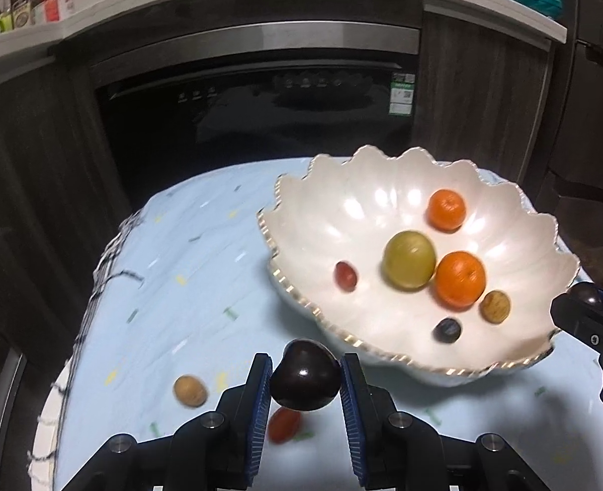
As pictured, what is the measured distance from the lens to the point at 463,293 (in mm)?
221

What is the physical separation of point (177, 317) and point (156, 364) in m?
0.05

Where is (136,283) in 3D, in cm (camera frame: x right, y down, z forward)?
(-16.4, 3.4, 27.6)

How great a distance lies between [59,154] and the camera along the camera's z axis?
1.307 ft

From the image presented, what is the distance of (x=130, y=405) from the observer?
0.18 meters

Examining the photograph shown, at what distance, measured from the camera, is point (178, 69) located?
44.0 cm

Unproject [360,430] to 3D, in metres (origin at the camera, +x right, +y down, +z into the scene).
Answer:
(0.016, 0.048, 0.070)

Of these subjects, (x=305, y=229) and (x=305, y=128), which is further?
(x=305, y=128)

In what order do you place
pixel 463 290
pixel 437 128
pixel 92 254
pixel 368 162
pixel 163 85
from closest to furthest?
pixel 463 290, pixel 368 162, pixel 163 85, pixel 92 254, pixel 437 128

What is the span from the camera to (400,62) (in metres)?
0.46

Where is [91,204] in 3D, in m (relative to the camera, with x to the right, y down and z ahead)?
(-0.409, -0.093, 0.505)

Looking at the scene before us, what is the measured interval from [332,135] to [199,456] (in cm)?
56.3

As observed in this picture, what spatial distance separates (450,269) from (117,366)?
280mm

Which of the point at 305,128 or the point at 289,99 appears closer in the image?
the point at 289,99

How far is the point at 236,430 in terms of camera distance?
69mm

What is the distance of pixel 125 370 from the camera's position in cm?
20.4

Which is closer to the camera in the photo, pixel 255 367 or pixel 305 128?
pixel 255 367

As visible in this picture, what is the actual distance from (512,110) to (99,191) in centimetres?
86.6

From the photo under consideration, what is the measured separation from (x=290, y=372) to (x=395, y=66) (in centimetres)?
53.7

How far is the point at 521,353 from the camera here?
15.6 cm

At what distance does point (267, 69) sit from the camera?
461 millimetres

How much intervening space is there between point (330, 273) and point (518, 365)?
173mm

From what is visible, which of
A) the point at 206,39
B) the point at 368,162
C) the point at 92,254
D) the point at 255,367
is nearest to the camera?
the point at 255,367
